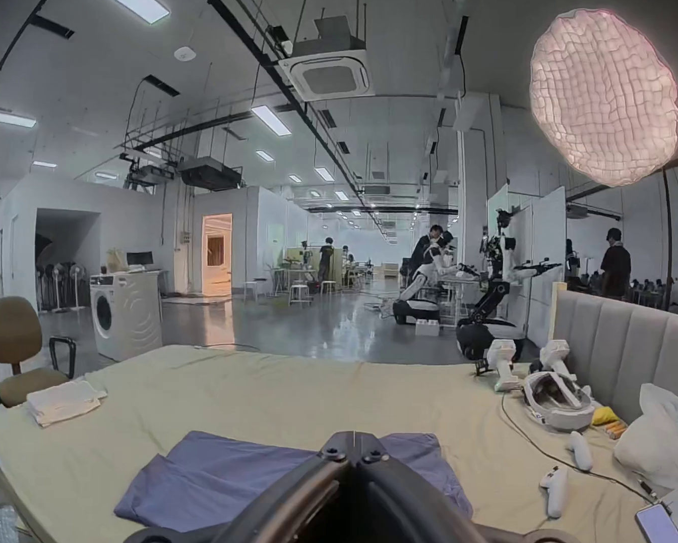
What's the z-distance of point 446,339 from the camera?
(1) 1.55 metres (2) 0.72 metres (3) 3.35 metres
(3) 3.35 metres
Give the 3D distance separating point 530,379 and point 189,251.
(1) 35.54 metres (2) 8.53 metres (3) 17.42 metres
(2) 8.53 metres
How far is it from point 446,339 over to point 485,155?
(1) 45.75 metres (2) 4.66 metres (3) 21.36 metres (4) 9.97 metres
(2) 4.66 metres
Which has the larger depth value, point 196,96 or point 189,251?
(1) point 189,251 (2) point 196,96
(1) point 189,251
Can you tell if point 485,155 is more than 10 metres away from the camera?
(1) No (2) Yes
(1) No
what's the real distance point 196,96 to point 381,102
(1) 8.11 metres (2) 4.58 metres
(2) 4.58 metres
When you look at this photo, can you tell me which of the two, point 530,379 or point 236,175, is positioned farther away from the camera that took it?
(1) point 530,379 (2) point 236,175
(2) point 236,175
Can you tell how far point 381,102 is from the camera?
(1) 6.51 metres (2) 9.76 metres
(1) 6.51 metres
